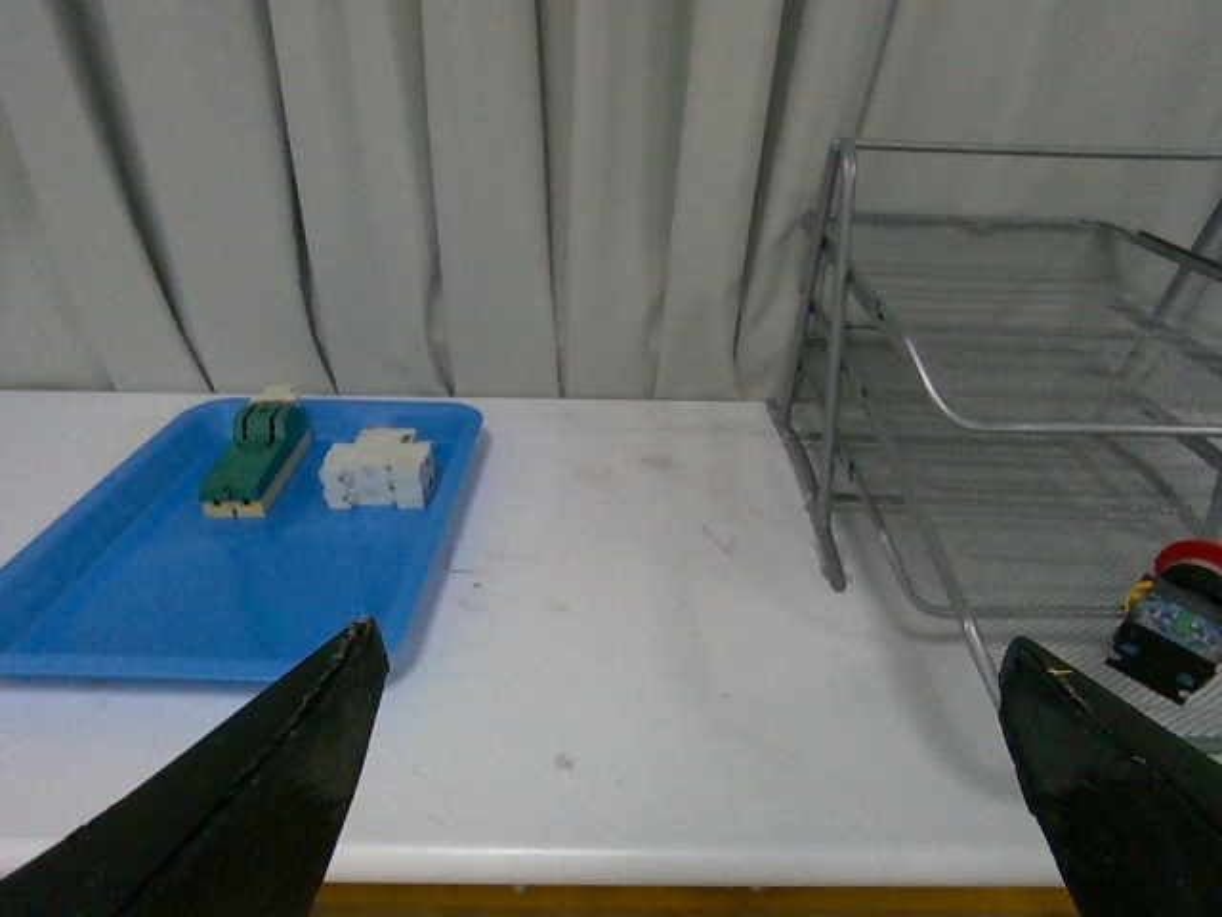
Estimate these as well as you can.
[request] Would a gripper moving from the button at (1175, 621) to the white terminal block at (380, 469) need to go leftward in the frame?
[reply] Yes
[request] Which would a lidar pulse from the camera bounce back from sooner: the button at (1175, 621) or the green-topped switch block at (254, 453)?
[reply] The button
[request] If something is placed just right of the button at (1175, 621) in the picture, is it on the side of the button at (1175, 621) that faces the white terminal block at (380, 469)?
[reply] No
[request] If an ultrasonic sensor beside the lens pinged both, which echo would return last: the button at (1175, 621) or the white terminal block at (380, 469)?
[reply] The white terminal block
